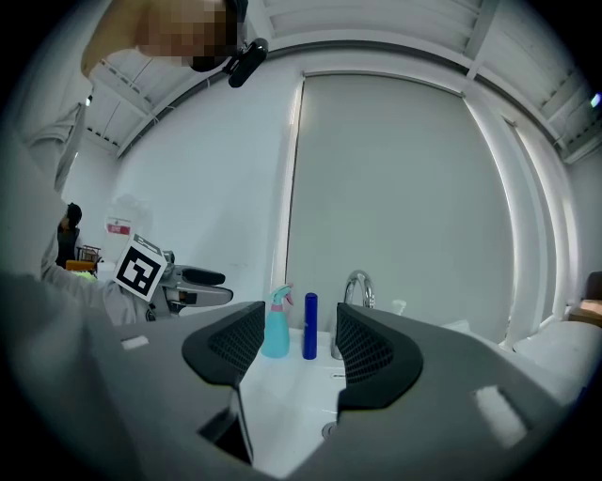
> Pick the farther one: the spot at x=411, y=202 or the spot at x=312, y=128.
As for the spot at x=411, y=202 and the spot at x=312, y=128, the farther away is the spot at x=312, y=128.
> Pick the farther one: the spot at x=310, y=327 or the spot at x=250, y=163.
As for the spot at x=310, y=327 and the spot at x=250, y=163, the farther away is the spot at x=250, y=163.
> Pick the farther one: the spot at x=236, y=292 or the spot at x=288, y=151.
As for the spot at x=236, y=292 and the spot at x=288, y=151, the farther away is the spot at x=288, y=151.
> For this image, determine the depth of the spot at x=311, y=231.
The spot at x=311, y=231 sits 600 millimeters from the camera.
